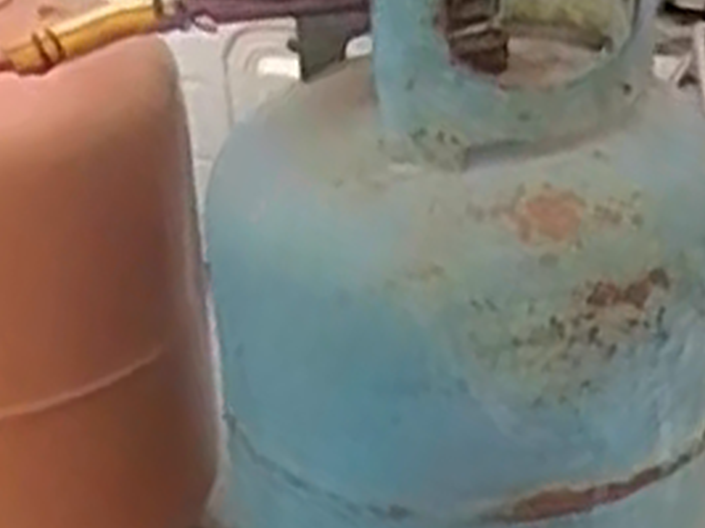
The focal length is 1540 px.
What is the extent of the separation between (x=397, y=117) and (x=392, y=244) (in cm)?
5.6

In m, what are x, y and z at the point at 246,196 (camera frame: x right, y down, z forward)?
(-0.043, -0.028, 0.642)

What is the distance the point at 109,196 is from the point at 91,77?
6.7cm

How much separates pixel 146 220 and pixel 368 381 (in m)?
0.274

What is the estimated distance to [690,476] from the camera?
0.692 meters

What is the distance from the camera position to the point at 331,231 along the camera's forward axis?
0.617 meters

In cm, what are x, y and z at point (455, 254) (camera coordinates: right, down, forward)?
(4.1, -0.4, 61.5)

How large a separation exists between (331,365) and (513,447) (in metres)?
0.083

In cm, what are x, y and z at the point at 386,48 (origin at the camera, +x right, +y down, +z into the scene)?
(1.4, -8.7, 62.2)

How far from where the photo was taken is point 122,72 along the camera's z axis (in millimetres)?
834

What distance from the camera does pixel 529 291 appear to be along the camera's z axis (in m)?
0.615

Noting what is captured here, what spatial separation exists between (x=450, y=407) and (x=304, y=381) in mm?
70

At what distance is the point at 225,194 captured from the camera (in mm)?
653

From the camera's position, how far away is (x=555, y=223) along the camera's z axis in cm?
62.0

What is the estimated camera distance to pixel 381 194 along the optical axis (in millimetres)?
632

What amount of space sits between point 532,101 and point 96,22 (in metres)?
0.180

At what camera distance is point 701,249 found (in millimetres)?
639

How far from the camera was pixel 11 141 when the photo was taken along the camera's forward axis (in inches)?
32.50
